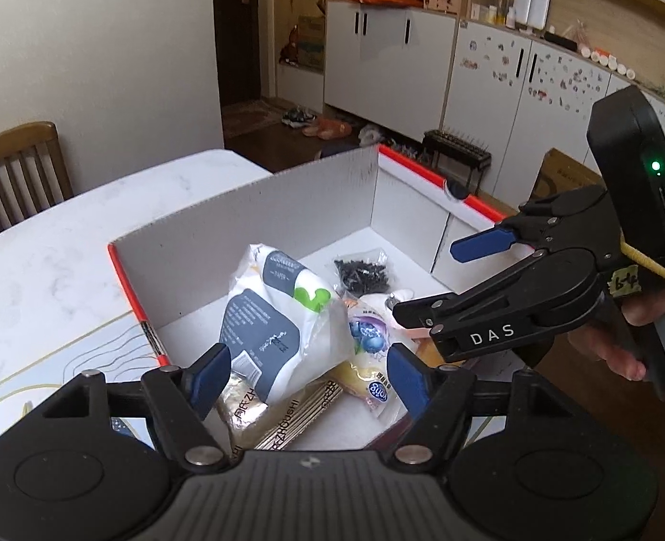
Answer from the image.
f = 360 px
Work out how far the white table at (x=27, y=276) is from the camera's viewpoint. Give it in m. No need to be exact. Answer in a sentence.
The white table at (x=27, y=276) sits 0.33 m from the camera.
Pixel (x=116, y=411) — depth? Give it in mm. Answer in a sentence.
The depth of pixel (x=116, y=411) is 81 mm.
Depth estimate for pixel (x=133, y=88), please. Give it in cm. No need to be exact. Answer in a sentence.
From the lens, pixel (x=133, y=88) is about 91 cm away.
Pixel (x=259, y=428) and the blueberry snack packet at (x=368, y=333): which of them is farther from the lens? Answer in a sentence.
Measured from the camera, the farther of pixel (x=259, y=428) and the blueberry snack packet at (x=368, y=333) is the blueberry snack packet at (x=368, y=333).
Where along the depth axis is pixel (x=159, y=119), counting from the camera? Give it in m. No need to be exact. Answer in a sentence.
Seen from the camera, pixel (x=159, y=119) lies at a depth of 1.05 m.
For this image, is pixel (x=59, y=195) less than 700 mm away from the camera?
no
